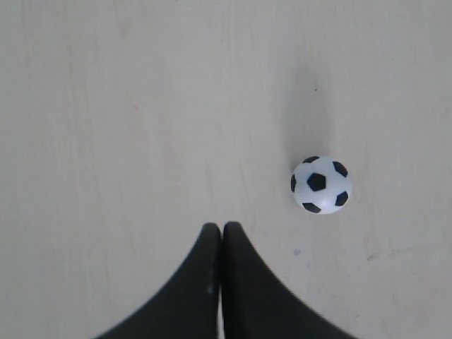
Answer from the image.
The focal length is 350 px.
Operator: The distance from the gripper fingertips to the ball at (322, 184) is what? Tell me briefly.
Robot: Approximately 9.6 cm.
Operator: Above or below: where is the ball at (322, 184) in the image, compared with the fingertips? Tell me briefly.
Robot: In the image, the ball at (322, 184) is above the fingertips.
